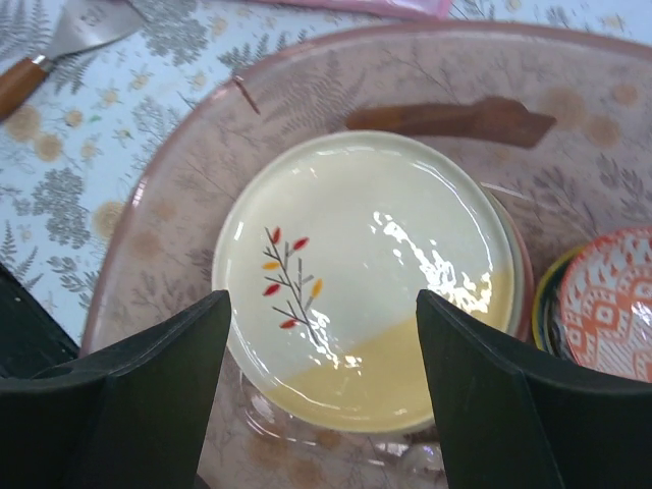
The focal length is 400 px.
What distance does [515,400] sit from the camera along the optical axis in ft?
0.235

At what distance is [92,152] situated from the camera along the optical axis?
39.6 cm

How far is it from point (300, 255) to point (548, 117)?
19.1 cm

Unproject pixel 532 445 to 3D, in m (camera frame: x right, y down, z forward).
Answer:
(0.034, 0.033, 0.066)

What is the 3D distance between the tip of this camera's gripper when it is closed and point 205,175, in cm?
13.8

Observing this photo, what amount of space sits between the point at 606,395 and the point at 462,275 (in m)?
0.227

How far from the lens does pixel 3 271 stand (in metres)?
0.398

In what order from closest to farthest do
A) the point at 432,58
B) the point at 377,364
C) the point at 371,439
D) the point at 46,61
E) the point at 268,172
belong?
the point at 432,58
the point at 377,364
the point at 268,172
the point at 371,439
the point at 46,61

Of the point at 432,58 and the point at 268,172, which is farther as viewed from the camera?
the point at 268,172

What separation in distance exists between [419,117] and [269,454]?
309mm

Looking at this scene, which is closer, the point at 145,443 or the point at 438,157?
the point at 145,443

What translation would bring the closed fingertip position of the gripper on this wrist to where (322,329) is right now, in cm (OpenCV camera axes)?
(-0.1, 3.8, 13.2)

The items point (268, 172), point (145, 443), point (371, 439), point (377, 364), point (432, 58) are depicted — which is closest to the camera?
point (145, 443)

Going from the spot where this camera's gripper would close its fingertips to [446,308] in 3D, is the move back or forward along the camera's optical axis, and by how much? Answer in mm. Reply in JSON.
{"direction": "back", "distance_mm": 29}

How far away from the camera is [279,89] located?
22.5cm

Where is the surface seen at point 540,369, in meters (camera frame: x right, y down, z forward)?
(0.041, 0.023, 0.076)

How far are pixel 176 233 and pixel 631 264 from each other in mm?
365

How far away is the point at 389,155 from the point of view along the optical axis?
0.935 ft

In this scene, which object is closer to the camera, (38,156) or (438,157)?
(438,157)

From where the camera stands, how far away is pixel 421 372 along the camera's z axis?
0.870 feet

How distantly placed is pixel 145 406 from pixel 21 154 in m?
0.442

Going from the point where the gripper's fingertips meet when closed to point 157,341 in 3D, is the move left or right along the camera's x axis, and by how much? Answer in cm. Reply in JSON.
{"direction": "left", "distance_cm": 3.8}

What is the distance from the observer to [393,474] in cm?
34.3

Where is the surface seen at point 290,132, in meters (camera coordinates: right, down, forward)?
(-0.023, -0.077, 0.264)

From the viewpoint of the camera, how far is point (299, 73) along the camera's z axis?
0.220 meters

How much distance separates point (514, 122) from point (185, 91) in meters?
0.301

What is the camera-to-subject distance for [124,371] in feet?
0.249
